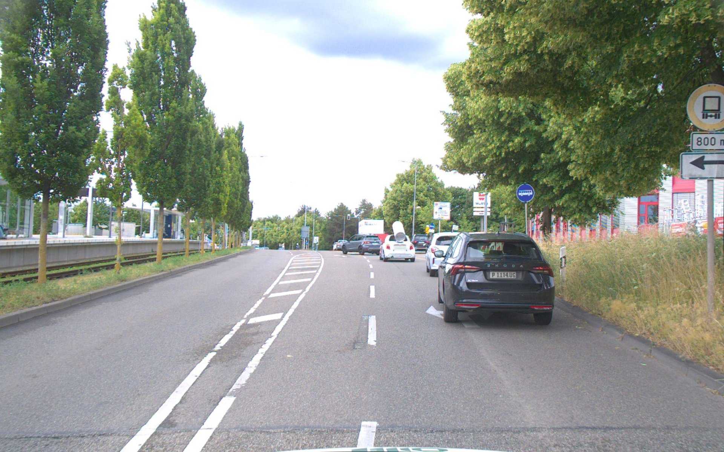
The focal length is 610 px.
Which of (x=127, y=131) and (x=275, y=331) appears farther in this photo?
(x=127, y=131)

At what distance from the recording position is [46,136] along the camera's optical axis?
13.2 meters

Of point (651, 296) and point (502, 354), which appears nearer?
point (502, 354)

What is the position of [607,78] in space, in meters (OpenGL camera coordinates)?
(3.57, 2.05, -9.07)

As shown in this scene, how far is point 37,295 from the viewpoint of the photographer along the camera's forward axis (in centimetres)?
1124

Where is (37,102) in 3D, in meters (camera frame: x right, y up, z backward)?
(-8.09, 2.80, -14.90)

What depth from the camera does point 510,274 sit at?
897 cm

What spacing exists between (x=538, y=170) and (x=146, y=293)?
47.5 feet

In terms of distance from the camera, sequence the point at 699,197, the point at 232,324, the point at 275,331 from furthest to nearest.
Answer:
1. the point at 699,197
2. the point at 232,324
3. the point at 275,331

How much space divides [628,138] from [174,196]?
19083 millimetres

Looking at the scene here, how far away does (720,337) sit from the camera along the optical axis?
6.72 metres

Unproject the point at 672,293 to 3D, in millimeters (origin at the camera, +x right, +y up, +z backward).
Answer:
(5137, -1146, -10276)

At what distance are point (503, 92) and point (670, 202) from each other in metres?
32.3

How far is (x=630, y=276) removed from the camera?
11694 millimetres

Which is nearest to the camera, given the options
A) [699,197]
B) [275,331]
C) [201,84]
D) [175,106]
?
[275,331]

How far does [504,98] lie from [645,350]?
585cm

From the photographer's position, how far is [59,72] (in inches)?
537

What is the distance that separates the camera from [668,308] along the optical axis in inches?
329

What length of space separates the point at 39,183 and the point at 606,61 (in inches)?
481

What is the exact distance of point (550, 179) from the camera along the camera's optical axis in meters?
20.3

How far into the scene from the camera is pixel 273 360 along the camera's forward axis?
281 inches

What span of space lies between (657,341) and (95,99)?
1288 centimetres

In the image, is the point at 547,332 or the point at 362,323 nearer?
the point at 547,332
